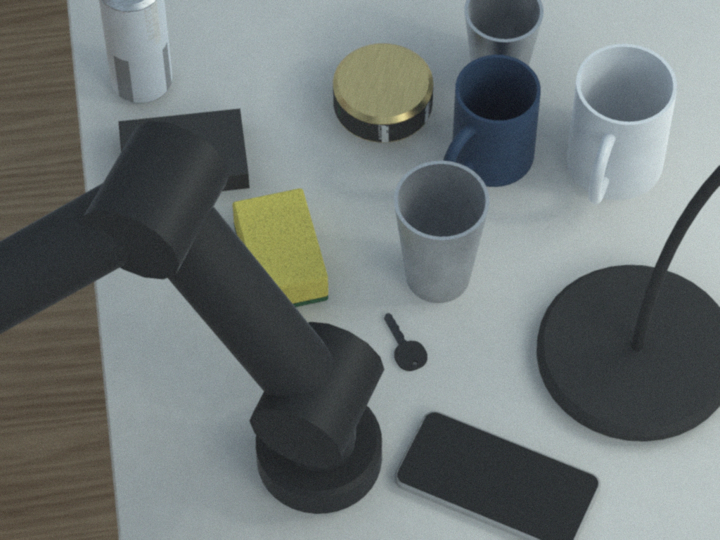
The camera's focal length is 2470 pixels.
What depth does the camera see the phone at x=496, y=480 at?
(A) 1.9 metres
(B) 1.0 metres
A
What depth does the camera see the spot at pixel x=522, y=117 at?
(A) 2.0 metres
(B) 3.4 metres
A
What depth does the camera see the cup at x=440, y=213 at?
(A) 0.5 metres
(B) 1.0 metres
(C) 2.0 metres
C
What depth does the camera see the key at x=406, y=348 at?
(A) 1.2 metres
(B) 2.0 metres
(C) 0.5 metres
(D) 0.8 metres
B
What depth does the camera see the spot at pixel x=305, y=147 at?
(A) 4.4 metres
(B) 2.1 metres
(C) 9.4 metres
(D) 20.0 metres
B
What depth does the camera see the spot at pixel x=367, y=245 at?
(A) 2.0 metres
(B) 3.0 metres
A
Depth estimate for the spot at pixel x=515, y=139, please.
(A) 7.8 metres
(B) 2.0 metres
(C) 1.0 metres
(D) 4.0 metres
B
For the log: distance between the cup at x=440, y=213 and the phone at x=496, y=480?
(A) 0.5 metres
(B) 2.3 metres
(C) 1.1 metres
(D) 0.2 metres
D
